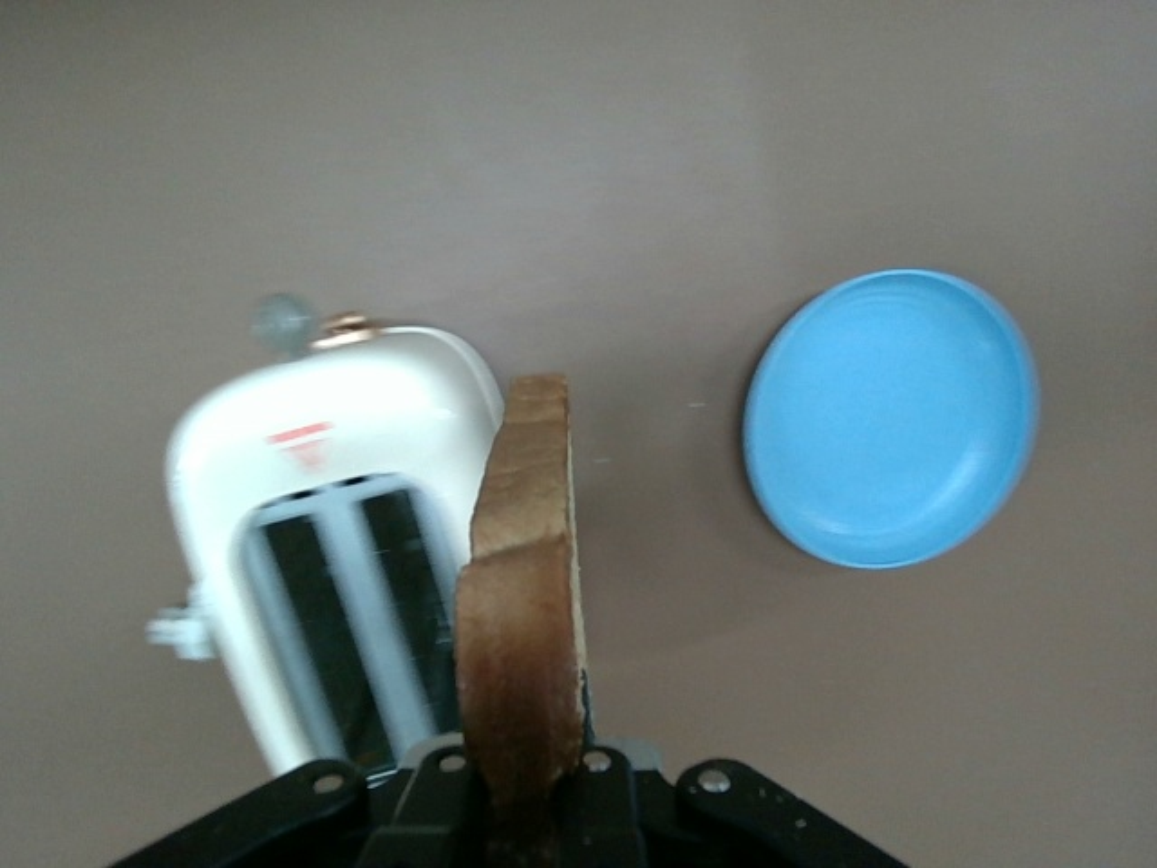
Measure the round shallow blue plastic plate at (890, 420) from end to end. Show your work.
Actual size ≈ 19.7 cm
Edges: (890, 272), (890, 566)
Apparent size = 566 - 272 = 294 px
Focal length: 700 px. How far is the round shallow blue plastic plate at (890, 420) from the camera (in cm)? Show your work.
Depth = focal length · actual size / apparent size = 700 · 19.7 / 294 = 46.9 cm
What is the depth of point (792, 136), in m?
0.44
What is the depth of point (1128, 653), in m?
0.54
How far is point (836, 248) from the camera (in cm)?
45.2
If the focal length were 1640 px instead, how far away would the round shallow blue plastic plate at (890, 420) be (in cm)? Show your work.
Depth = focal length · actual size / apparent size = 1640 · 19.7 / 294 = 109.9 cm
